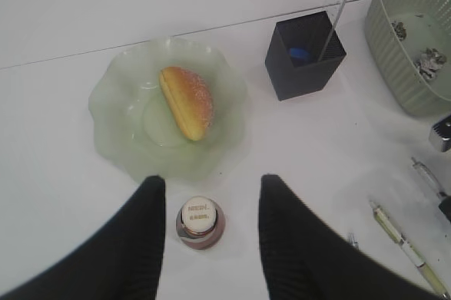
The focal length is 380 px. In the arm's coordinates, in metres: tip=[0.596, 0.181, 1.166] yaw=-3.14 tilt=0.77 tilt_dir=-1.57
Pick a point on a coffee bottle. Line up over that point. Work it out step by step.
Coffee bottle: pixel (200, 222)
Spot straight below the gripper: (206, 246)
Error right in the image ≈ -0.006 m
Error up in the image ≈ 0.018 m
Image right, in the arm's axes = (cos(yaw), sin(yaw)) = (cos(-3.14), sin(-3.14)) = (-1.000, -0.002)
Image up, in the arm's axes = (-sin(yaw), cos(yaw)) = (0.002, -1.000)
Move = error right · image right + error up · image up = -0.006 · (-1.000, -0.002) + 0.018 · (0.002, -1.000) = (0.006, -0.018) m
Target = tip + move = (0.596, 0.181) + (0.006, -0.018) = (0.602, 0.163) m
Distance to move = √(0.006² + (-0.018)²) = 0.019 m
Already lined up (within 0.02 m)? 0.019 < 0.02, so yes
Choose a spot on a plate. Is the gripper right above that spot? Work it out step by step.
Plate: pixel (113, 116)
Spot straight below the gripper: (206, 246)
Error right in the image ≈ -0.132 m
Error up in the image ≈ 0.171 m
Image right, in the arm's axes = (cos(yaw), sin(yaw)) = (cos(-3.14), sin(-3.14)) = (-1.000, -0.002)
Image up, in the arm's axes = (-sin(yaw), cos(yaw)) = (0.002, -1.000)
Move = error right · image right + error up · image up = -0.132 · (-1.000, -0.002) + 0.171 · (0.002, -1.000) = (0.132, -0.171) m
Target = tip + move = (0.596, 0.181) + (0.132, -0.171) = (0.728, 0.010) m
Distance to move = √(0.132² + (-0.171)²) = 0.216 m
Lined up (within 0.02 m)? 0.216 ≥ 0.02, so no
